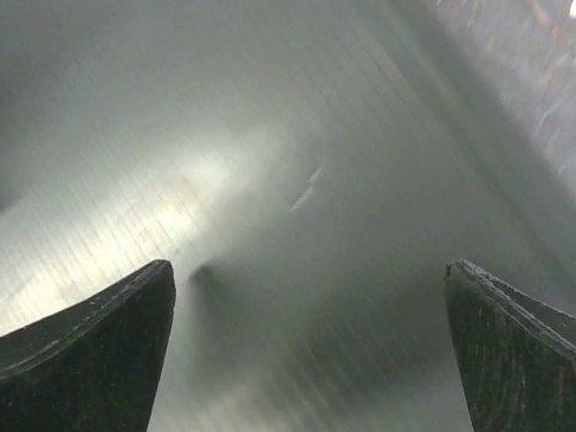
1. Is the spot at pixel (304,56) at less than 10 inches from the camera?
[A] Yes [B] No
[A] Yes
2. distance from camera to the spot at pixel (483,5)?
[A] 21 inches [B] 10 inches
[B] 10 inches
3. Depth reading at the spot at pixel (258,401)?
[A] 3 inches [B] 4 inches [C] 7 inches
[C] 7 inches
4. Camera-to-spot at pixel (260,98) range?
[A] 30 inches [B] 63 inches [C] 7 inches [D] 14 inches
[C] 7 inches
